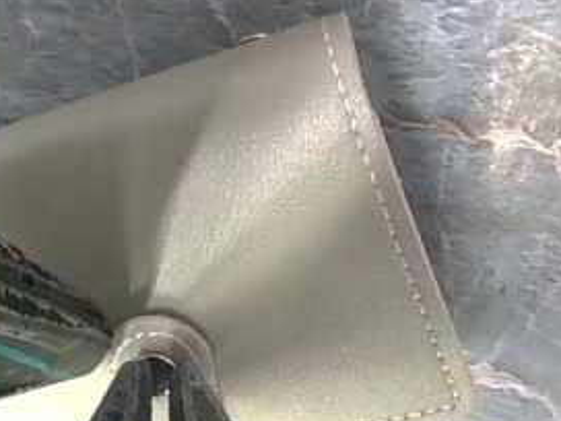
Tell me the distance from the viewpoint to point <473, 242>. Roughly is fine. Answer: 152 millimeters.
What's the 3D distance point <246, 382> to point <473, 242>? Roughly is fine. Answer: 49 millimeters.
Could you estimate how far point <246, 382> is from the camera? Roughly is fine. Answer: 151 millimeters.
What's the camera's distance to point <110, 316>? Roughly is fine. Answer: 151 millimeters.
